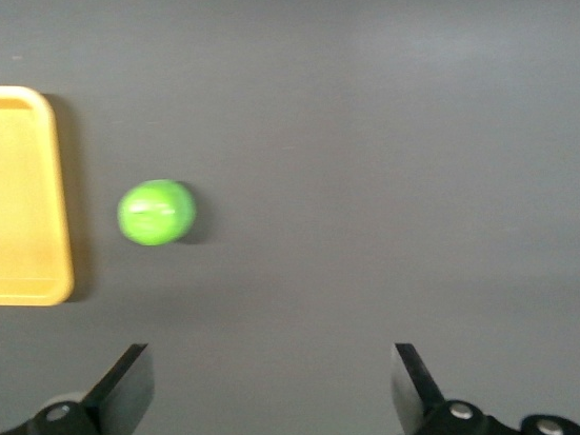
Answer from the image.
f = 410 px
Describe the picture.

A shiny green round object sits on a grey surface beside a partly visible yellow tray, with two dark gripper fingers at the bottom edge.

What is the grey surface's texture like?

It looks mostly smooth and plain, with a few faint marks.

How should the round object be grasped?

Close the fingers gently on opposite sides around its middle, so it doesn't roll away.

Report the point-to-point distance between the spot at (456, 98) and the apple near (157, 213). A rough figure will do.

360 millimetres

